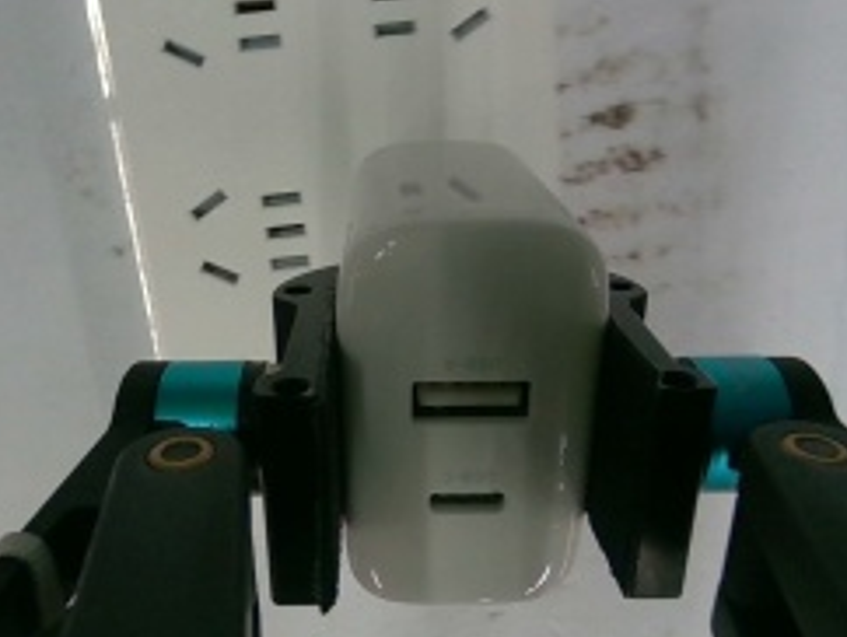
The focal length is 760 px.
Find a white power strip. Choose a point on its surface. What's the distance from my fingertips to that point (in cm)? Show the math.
Where the fingertips would meet: at (437, 376), depth: about 11.2 cm
White power strip: at (320, 36), depth: about 14.2 cm
Ahead = object depth - fingertip depth = 14.2 - 11.2 = 3.0 cm
Right of the fingertips: about -1.9 cm
Down from the fingertips: about -6.2 cm
Distance = sqrt(ahead^2 + right^2 + down^2) = sqrt(3.0^2 + (-1.9)^2 + (-6.2)^2) = 7.1 cm
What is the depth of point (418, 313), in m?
0.089
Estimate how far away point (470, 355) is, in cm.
9.0
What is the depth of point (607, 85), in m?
0.175
